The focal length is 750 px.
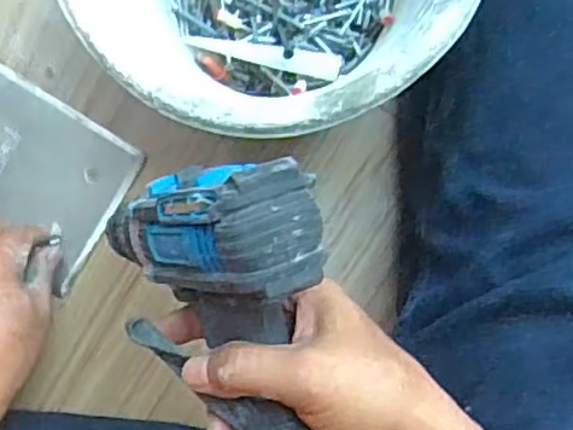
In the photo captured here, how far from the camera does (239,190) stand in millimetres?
297

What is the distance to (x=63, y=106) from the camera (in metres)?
0.571

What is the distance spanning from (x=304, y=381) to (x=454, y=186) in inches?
7.77

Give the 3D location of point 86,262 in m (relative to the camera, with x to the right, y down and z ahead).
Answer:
(-0.156, 0.037, 0.571)

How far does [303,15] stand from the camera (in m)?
0.547

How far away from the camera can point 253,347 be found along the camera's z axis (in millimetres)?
330

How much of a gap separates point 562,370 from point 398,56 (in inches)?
7.38

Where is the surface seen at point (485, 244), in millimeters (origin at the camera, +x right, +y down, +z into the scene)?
(112, 18, 431)

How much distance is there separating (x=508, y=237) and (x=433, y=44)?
0.370ft

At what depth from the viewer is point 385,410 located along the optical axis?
32.4cm

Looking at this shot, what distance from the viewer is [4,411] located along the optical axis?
0.459 metres

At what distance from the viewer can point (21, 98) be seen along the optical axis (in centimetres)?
57.1

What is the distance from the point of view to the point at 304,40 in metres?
0.540

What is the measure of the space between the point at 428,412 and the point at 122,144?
34.0 centimetres

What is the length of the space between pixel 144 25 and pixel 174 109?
106mm

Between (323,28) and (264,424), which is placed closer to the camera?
(264,424)

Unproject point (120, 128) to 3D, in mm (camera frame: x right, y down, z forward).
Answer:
(-130, -66, 582)

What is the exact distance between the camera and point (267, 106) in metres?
0.424

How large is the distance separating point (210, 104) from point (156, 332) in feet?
0.436
